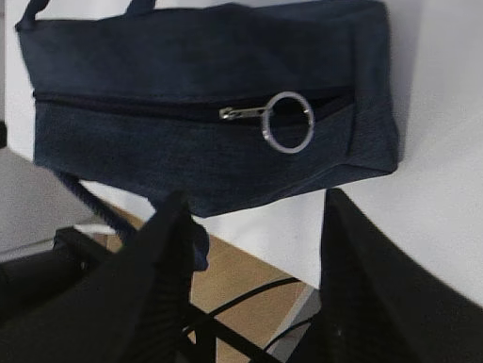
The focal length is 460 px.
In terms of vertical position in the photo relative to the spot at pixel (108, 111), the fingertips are further down.
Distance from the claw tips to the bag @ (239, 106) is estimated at 12 cm.
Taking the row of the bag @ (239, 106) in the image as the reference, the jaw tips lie below it.
